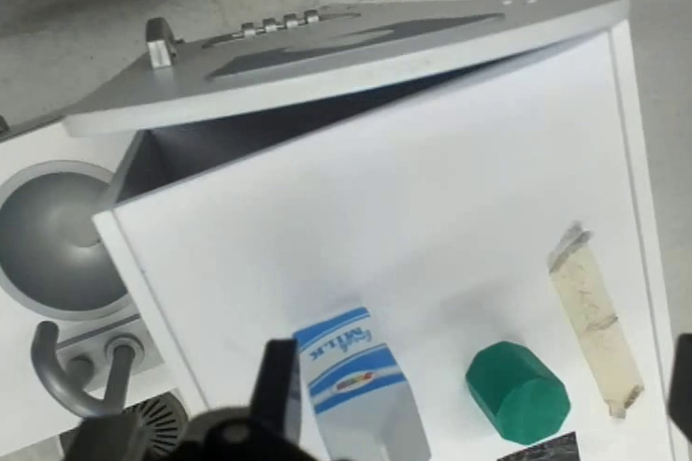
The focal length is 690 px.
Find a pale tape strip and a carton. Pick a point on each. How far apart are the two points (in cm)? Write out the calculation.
Pale tape strip: at (598, 324), depth ≈ 37.9 cm
Carton: at (366, 400), depth ≈ 26.9 cm
Gap across the image ≈ 13.0 cm
Depth gap = 37.9 - 26.9 = 11.0 cm
Straight-line distance = sqrt(gap across the image^2 + depth gap^2) = sqrt(13.0^2 + 11.0^2) = 17.0 cm
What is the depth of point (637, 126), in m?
0.338
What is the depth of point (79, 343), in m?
0.701
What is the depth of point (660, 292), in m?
0.380
